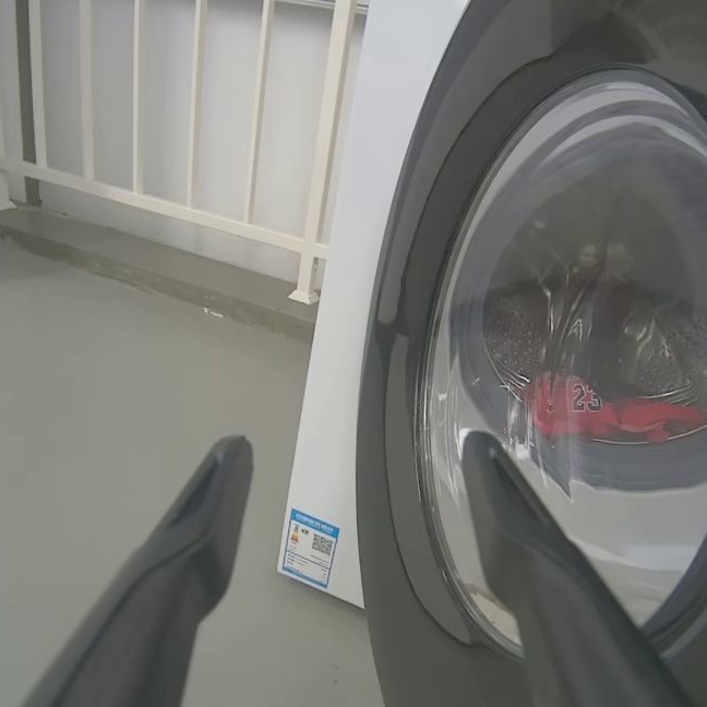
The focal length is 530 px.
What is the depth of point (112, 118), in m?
1.441
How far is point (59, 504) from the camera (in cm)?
81.8
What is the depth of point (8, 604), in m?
0.650
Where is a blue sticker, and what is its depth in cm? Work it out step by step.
Location: (311, 548)
Opposite edges: (283, 543), (334, 554)
Size in pixels = sqrt((334 - 283)^2 + (554 - 543)^2) = 52 px
True size: about 7.3 cm
Distance = focal length * true size / size in pixels = 530 * 7.3 / 52 = 74.4 cm
